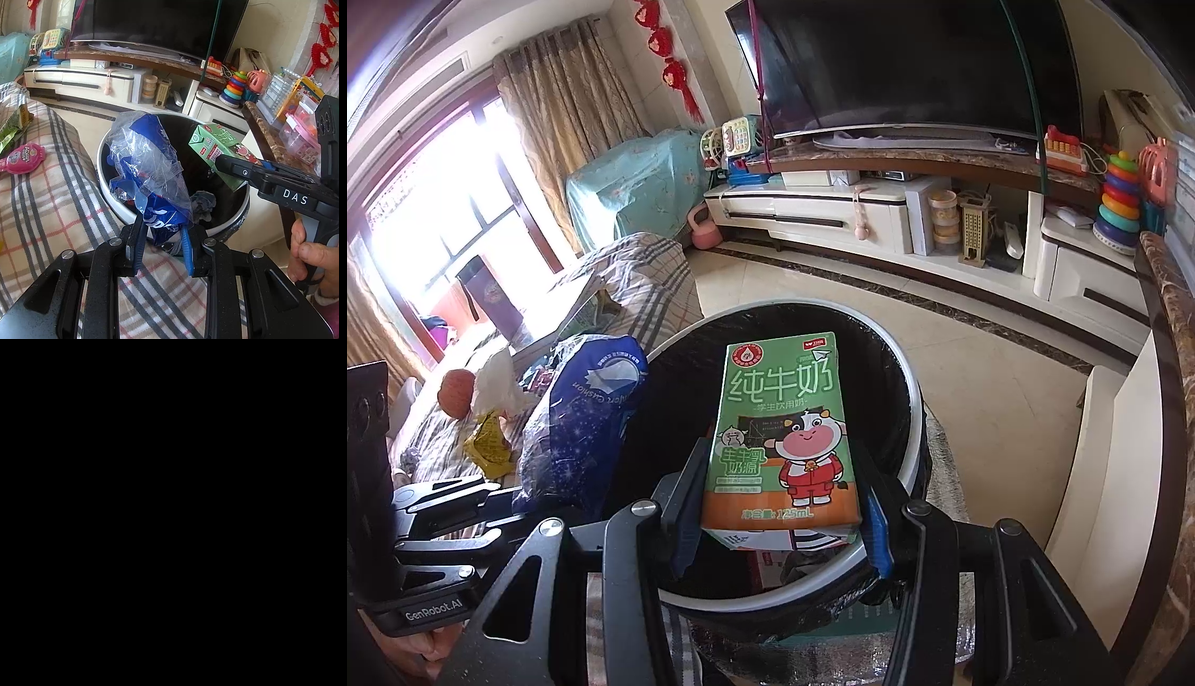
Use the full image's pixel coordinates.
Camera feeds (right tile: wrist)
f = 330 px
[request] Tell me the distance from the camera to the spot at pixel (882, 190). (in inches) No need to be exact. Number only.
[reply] 35
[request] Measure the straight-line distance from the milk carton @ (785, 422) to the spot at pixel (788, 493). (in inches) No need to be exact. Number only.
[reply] 1
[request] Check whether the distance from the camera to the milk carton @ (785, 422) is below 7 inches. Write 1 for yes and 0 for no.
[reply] 1
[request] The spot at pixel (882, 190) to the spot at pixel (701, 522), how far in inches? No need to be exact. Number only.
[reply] 42
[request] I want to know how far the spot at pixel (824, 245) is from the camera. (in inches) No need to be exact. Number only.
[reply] 47
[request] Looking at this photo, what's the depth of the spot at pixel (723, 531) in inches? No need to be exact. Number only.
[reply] 4
